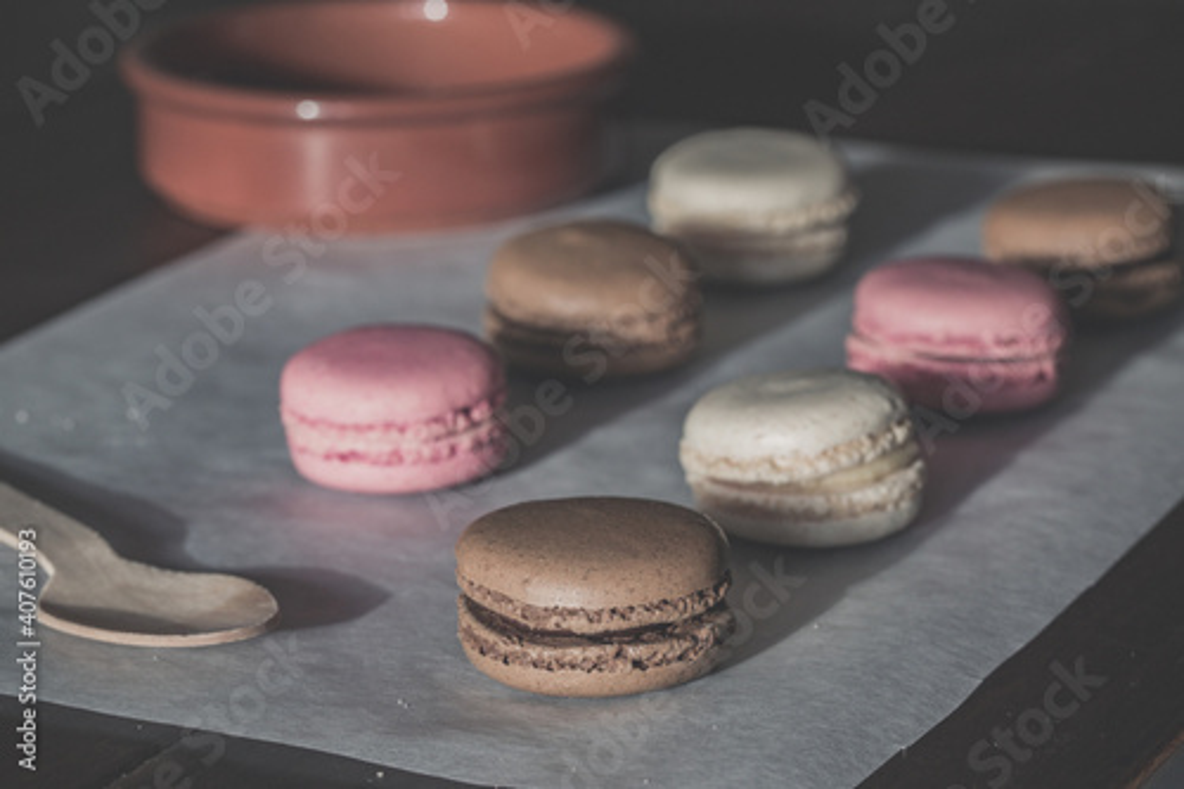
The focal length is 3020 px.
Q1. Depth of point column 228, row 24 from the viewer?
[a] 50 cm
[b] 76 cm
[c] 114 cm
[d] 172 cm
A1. b

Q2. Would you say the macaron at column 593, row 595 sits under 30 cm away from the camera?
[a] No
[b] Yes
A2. a

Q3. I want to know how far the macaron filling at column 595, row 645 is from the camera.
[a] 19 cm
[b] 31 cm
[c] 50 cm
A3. c

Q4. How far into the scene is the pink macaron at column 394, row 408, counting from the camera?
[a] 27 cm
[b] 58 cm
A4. b

